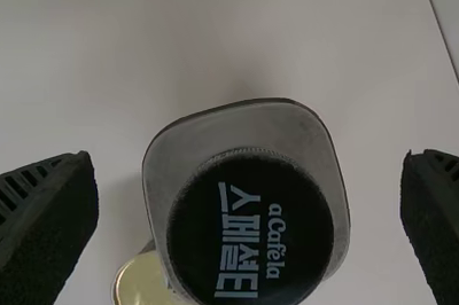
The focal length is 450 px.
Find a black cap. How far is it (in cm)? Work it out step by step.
Position in the image: (249, 233)
Edge pixels: (196, 301), (304, 172)
Span in pixels = √((304 − 196)² + (301 − 172)²) = 168 px
Real span ≈ 3.8 cm
Depth = focal length × real span ÷ span in pixels = 450 × 3.8 ÷ 168 = 10.2 cm
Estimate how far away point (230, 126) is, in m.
0.136
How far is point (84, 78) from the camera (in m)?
0.258
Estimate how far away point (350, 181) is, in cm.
27.2
